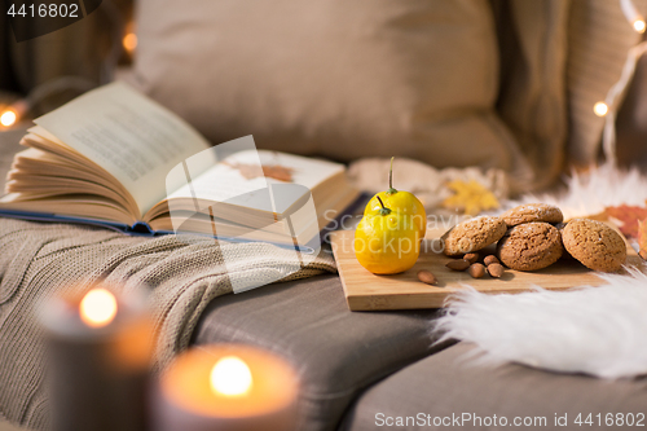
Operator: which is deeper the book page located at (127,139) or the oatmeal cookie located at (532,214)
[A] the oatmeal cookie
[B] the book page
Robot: [B] the book page
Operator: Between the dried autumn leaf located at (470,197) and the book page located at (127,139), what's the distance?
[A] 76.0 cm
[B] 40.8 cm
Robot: [B] 40.8 cm
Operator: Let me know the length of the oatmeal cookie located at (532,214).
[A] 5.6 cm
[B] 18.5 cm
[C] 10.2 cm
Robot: [A] 5.6 cm
